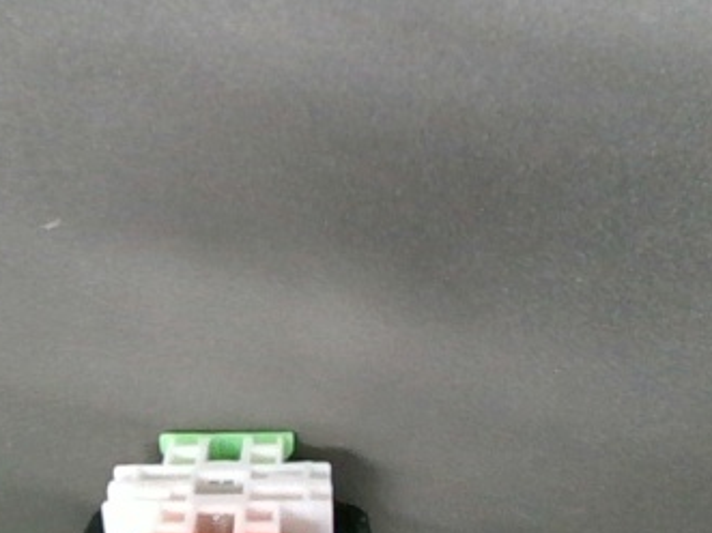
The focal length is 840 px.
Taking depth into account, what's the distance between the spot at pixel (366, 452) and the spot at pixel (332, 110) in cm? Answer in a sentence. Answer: It comes to 6.1 cm.
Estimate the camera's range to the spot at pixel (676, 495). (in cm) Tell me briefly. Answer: Looks like 14.9 cm.
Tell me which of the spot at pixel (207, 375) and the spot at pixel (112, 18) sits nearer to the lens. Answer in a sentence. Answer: The spot at pixel (112, 18) is closer to the camera.
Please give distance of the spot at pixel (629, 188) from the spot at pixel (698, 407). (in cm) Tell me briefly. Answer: Straight line: 4.1 cm.
